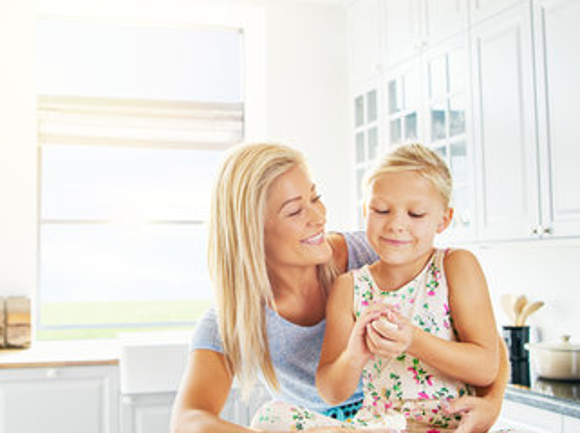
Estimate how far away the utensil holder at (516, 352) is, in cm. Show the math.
Edge pixels: (516, 325), (516, 385)
True span across the view ~ 23.1 cm
Span in pixels = 385 - 325 = 60 px
Focal length ~ 710 px
Depth = focal length * true span / span in pixels = 710 * 23.1 / 60 = 273.4 cm
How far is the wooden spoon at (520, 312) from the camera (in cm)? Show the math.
Edge pixels: (521, 294), (520, 325)
True span across the view ~ 12.9 cm
Span in pixels = sqrt((521 - 520)**2 + (325 - 294)**2) = 31 px
Depth = focal length * true span / span in pixels = 710 * 12.9 / 31 = 295.5 cm
